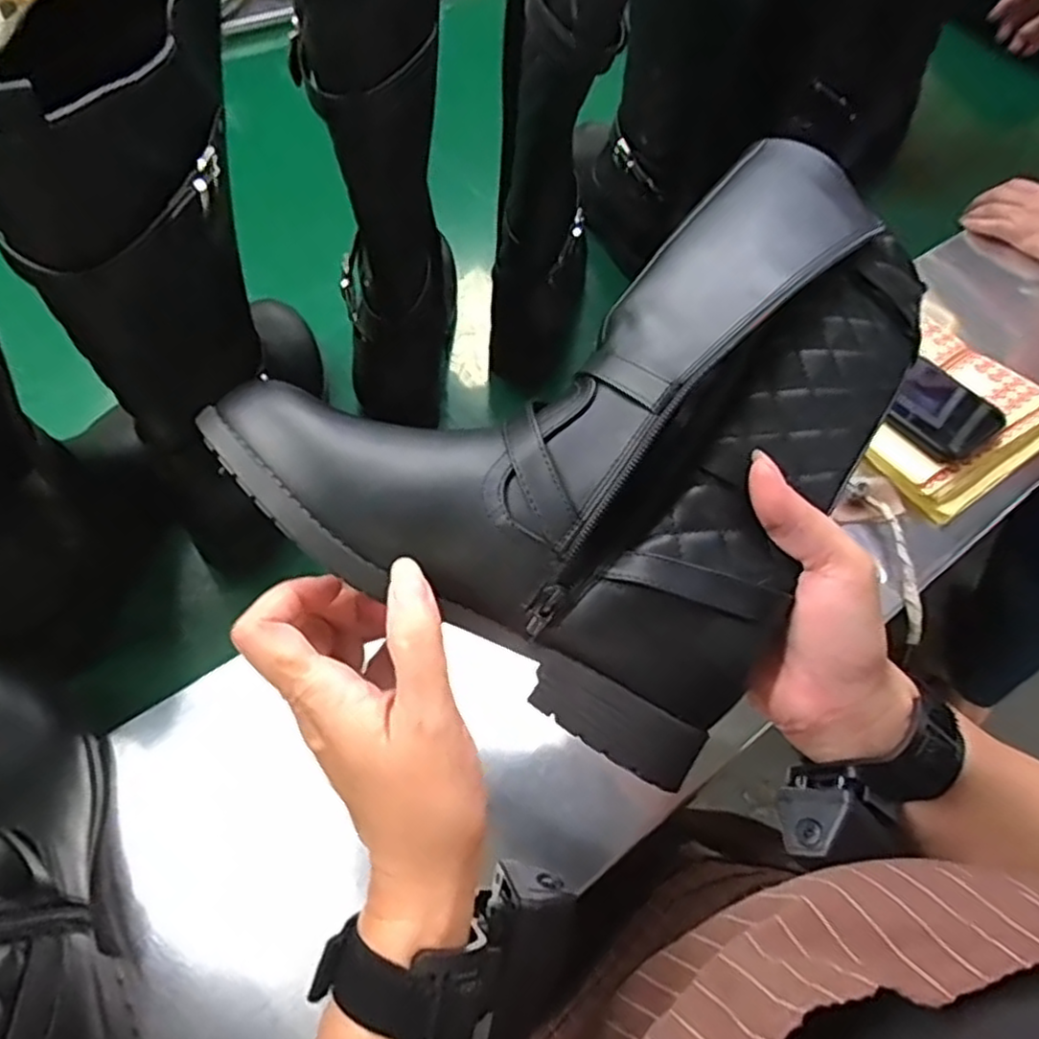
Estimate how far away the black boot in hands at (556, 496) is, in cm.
35.0
